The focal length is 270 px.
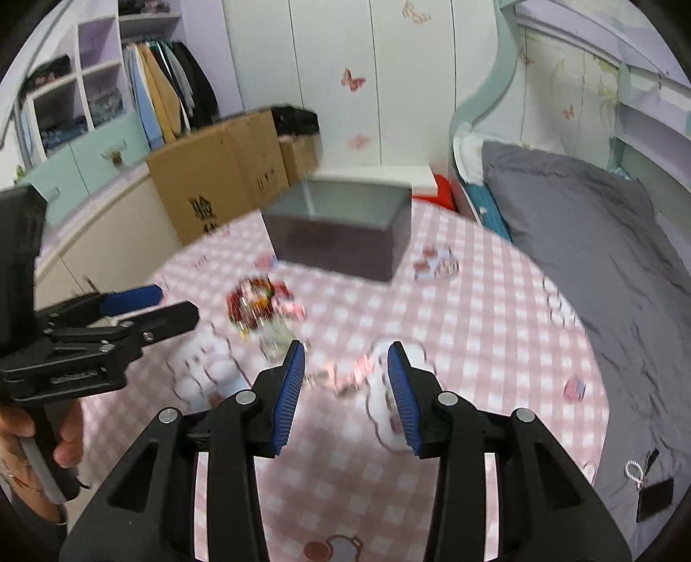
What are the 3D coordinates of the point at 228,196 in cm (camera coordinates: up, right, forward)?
(29.3, -40.2, 83.3)

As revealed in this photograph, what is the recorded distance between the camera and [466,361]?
19.4cm

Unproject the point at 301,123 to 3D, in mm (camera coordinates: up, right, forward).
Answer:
(720, -198, 1059)

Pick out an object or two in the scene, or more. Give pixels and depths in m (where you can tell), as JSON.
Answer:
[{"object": "grey blanket", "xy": [583, 225]}, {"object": "box", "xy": [341, 234], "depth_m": 0.244}]

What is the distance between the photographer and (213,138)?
0.673 m

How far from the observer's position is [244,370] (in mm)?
212

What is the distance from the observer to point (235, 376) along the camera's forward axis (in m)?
0.208

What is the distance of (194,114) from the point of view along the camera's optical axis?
98.5 cm

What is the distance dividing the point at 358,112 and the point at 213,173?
831 mm

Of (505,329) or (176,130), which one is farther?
(176,130)

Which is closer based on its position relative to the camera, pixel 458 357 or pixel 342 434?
pixel 342 434

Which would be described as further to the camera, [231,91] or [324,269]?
[231,91]

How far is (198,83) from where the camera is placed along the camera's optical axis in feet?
3.019

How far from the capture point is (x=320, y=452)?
0.513 feet

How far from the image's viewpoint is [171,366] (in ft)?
0.712

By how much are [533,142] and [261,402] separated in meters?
1.659

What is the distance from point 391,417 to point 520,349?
12.6 cm

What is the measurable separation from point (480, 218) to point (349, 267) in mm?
800
